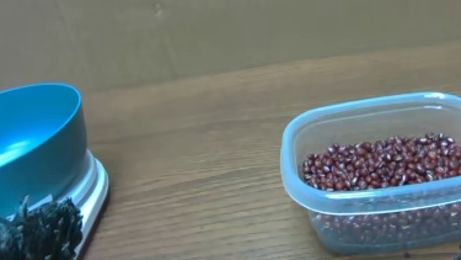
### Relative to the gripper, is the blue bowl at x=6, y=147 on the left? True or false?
True

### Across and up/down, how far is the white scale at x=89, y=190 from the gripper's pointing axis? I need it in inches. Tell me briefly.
Move the gripper 6.9 in left and 7.0 in down.

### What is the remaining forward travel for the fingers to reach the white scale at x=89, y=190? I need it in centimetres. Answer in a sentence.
Along where the gripper points, the separation between its tips and the white scale at x=89, y=190 is 22.1 cm.

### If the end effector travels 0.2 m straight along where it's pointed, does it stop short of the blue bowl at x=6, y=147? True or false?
True

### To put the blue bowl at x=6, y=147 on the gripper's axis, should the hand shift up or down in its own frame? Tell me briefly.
The gripper should go down.

